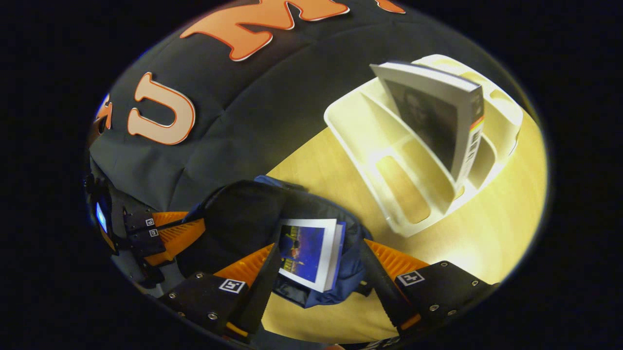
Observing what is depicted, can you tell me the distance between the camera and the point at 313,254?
0.25m

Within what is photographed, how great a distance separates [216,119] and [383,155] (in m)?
0.46

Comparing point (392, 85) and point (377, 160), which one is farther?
point (377, 160)

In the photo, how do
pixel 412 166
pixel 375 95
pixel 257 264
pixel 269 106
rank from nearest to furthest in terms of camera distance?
pixel 257 264 → pixel 375 95 → pixel 412 166 → pixel 269 106

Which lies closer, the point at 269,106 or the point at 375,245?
the point at 375,245

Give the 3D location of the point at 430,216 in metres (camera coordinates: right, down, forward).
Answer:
(0.221, 0.079, 0.224)

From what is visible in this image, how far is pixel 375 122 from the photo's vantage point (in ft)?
0.87

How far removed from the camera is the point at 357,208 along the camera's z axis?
332 millimetres

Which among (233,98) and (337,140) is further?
(337,140)

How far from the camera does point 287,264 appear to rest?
0.27 meters

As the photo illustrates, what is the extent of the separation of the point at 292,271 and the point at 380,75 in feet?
1.35

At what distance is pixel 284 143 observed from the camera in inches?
20.63

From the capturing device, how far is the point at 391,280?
0.218ft

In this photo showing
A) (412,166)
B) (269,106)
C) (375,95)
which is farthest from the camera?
(269,106)

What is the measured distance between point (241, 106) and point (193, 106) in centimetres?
14.5

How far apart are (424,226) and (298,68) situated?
19.45 inches

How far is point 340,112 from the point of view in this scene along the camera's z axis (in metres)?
0.24

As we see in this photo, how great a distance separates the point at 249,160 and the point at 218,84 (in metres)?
0.34

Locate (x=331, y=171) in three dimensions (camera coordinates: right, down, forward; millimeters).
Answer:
(52, -24, 429)

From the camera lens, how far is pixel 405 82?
0.428 ft

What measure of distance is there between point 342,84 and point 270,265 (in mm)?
493

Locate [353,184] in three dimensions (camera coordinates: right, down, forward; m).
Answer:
(0.099, 0.015, 0.368)

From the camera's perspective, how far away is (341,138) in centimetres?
22.5
